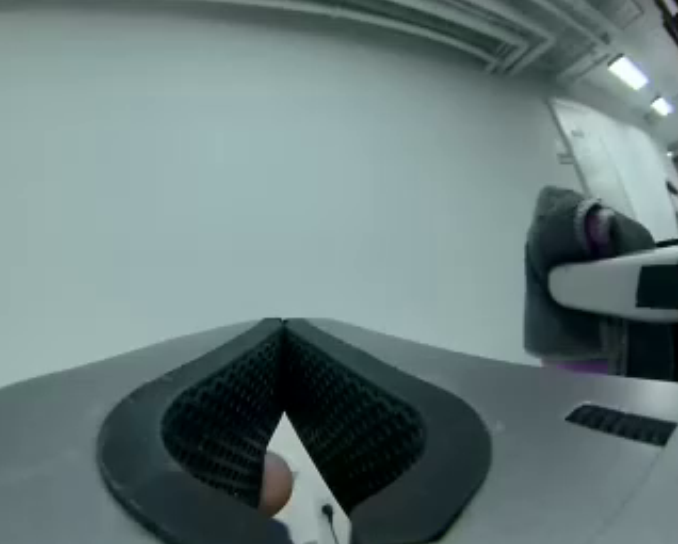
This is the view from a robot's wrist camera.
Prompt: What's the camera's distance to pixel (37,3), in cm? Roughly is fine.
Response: 68

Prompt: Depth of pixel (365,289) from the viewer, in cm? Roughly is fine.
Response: 125

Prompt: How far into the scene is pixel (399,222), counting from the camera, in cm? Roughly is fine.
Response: 137

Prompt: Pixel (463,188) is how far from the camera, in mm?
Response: 1581

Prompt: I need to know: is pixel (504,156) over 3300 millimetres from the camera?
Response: No

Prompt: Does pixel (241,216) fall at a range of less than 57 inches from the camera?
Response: Yes

